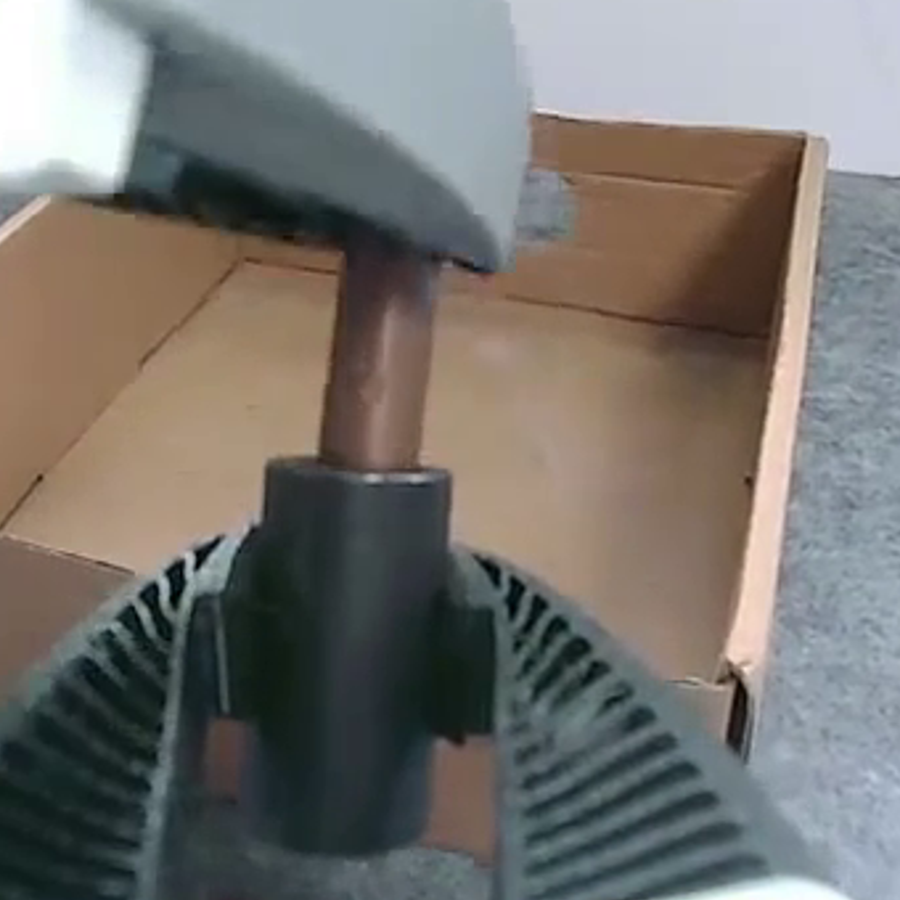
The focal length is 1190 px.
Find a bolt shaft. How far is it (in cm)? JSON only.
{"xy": [382, 356], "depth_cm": 11.7}
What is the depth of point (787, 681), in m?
0.26
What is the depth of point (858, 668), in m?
0.26
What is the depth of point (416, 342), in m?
0.12
